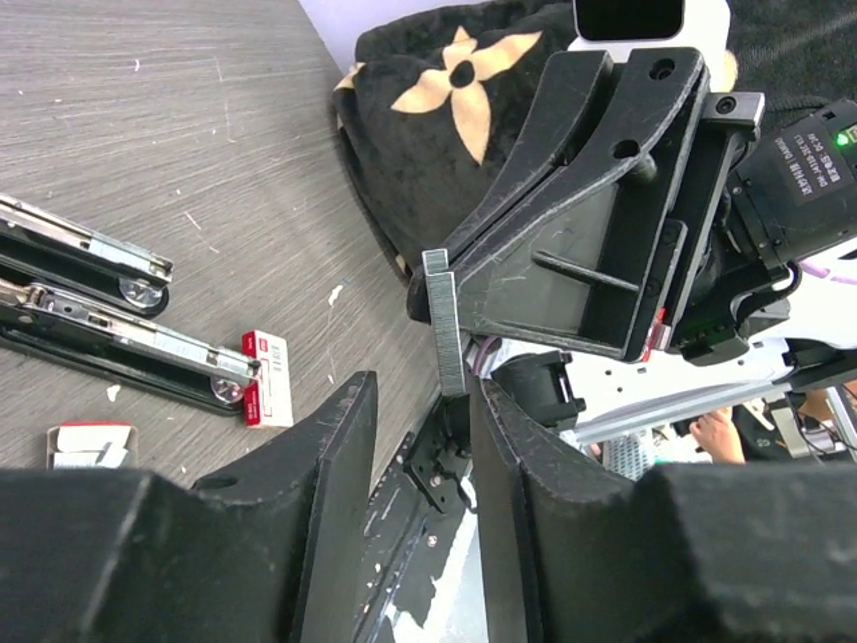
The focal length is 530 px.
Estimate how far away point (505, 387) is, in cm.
50.8
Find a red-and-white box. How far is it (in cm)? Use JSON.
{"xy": [265, 395], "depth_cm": 36.9}
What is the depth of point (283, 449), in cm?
8.9
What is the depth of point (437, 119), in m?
0.543
